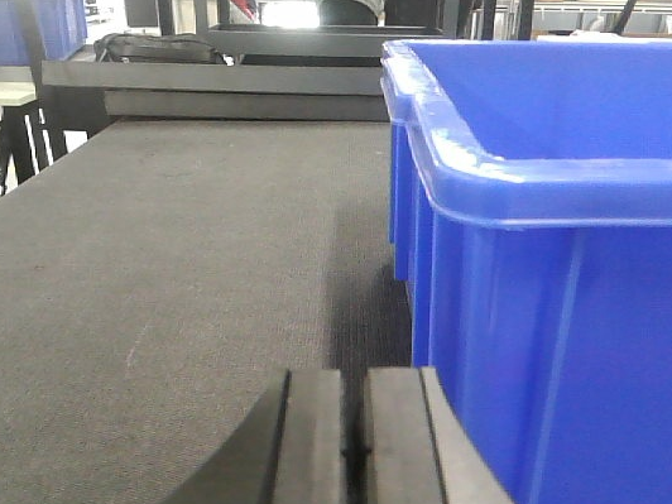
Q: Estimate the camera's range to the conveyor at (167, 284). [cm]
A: Somewhere near 47.7 cm.
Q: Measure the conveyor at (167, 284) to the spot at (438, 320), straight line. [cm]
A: Best guess: 30.4 cm.
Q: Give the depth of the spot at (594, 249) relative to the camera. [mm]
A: That's 177 mm.
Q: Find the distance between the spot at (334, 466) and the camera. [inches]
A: It's 3.2 in away.
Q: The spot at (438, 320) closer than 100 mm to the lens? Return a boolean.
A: false
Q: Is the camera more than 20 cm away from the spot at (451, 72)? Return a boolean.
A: true
